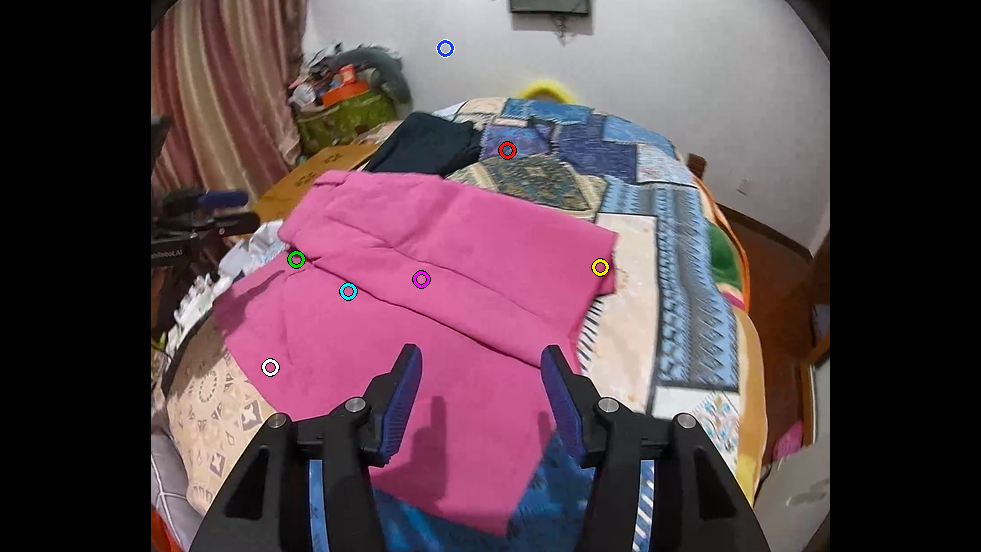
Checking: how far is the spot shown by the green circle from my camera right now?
around 21.7 centimetres
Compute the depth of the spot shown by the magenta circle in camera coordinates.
around 20.3 centimetres
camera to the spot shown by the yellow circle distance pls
around 24.4 centimetres
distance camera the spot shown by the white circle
around 12.7 centimetres
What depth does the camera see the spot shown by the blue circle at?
around 117.5 centimetres
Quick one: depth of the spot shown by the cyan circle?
around 18.5 centimetres
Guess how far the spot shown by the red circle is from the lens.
around 62.3 centimetres
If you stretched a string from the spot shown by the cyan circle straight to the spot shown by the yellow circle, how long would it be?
around 21.6 centimetres
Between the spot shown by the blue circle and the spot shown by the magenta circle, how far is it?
around 164.1 centimetres
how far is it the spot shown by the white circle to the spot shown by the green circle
around 12.5 centimetres
